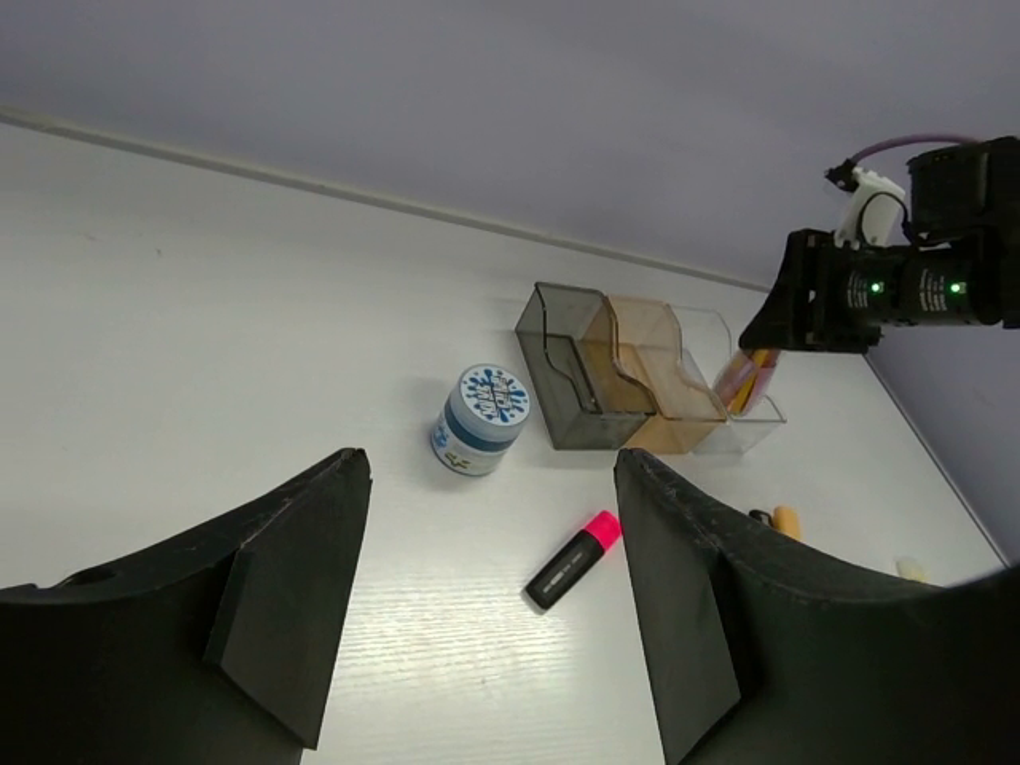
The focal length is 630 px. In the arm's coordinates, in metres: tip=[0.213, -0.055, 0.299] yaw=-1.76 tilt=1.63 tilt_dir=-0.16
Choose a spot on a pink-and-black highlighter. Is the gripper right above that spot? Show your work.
Pink-and-black highlighter: at (600, 533)
Spot straight below the gripper: (313, 750)
Error right in the picture ≈ 0.192 m
Error up in the picture ≈ 0.172 m
Picture right, in the arm's axes = (cos(yaw), sin(yaw)) = (cos(-1.76), sin(-1.76)) = (-0.188, -0.982)
Picture up, in the arm's axes = (-sin(yaw), cos(yaw)) = (0.982, -0.188)
Move = error right × picture right + error up × picture up = 0.192 × (-0.188, -0.982) + 0.172 × (0.982, -0.188) = (0.133, -0.221) m
Target = tip + move = (0.213, -0.055) + (0.133, -0.221) = (0.346, -0.276) m
Length of the move = √(0.133² + (-0.221)²) = 0.258 m
Lined up (within 0.02 m)? 0.258 ≥ 0.02, so no
